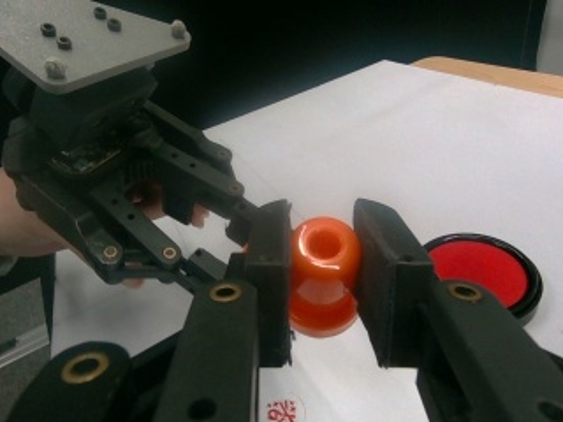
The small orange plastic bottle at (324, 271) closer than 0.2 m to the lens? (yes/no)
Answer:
yes
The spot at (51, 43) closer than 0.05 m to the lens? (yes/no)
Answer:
no
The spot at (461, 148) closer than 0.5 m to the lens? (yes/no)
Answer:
yes
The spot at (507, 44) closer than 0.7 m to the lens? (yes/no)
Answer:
no
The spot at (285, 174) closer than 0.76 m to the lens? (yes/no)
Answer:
yes
